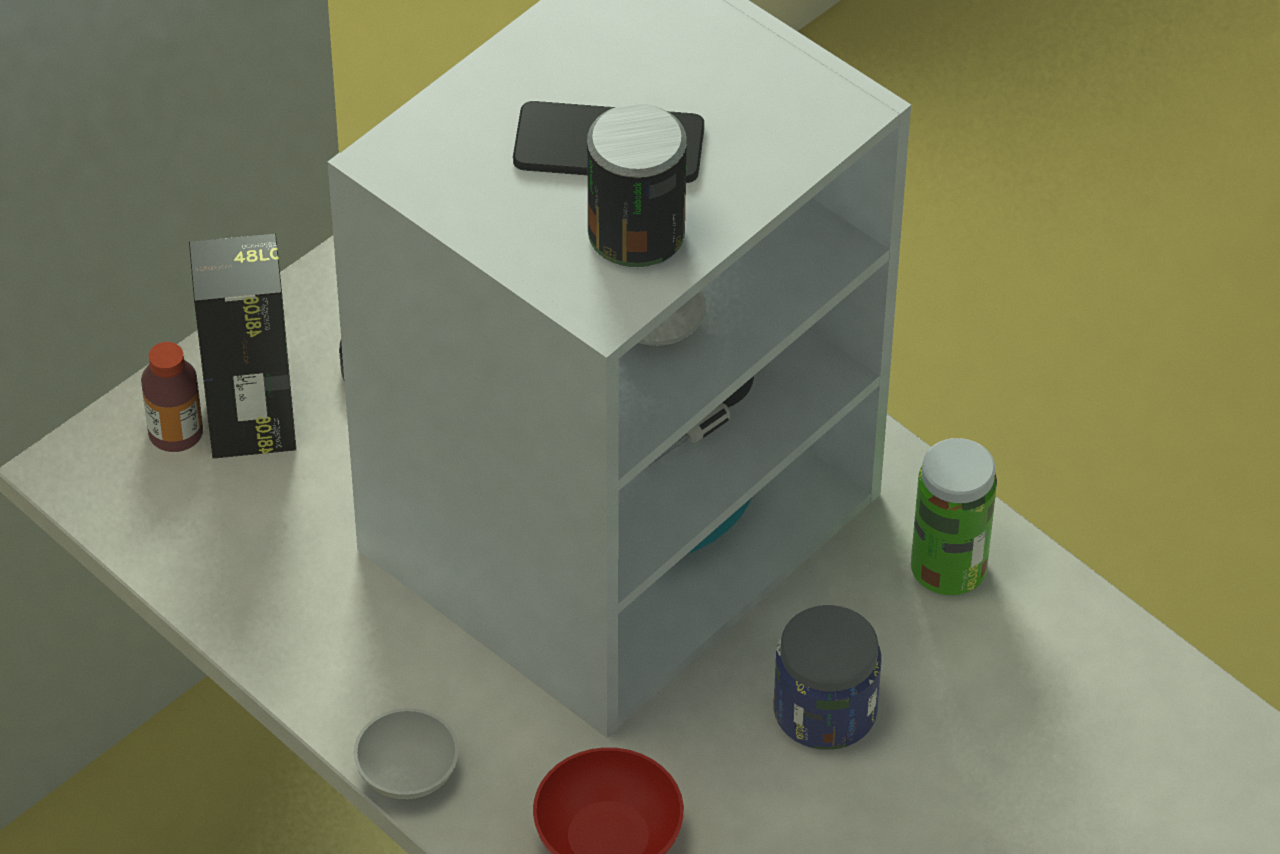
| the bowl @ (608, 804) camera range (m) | 3.49 |
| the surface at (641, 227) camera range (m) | 3.17 |
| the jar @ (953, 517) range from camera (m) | 3.54 |
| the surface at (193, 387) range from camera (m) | 3.68 |
